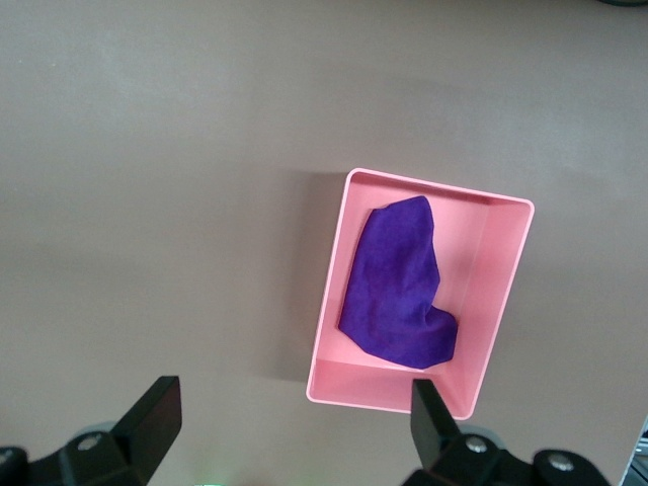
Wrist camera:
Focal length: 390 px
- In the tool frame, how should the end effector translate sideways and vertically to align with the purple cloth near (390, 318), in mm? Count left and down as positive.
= (-110, 99)
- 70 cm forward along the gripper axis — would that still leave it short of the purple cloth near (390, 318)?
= No
